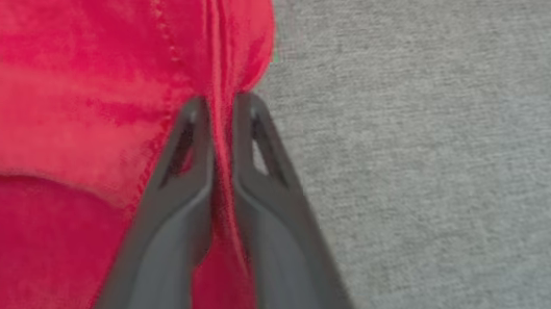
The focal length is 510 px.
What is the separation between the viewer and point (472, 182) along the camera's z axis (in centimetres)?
14.8

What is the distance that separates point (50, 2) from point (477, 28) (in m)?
0.123

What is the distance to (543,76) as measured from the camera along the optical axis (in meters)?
0.160

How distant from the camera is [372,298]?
0.136 meters

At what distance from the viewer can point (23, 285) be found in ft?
0.393

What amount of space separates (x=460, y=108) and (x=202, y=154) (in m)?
0.091

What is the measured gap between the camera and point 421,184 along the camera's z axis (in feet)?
0.476

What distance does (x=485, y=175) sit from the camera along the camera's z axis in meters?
0.149

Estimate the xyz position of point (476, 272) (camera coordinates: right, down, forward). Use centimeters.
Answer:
(4.9, 2.8, 14.2)

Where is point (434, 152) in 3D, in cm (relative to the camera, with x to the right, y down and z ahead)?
(4.2, -0.1, 14.8)

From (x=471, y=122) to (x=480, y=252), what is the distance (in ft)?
0.114

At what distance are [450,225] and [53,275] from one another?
0.099 m

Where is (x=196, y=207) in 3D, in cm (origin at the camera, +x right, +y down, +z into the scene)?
(-1.2, 0.8, 7.8)

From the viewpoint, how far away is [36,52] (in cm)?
11.6

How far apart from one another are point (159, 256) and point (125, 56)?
0.061m

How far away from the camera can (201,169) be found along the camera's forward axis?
0.085m

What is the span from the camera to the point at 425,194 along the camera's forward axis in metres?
0.145
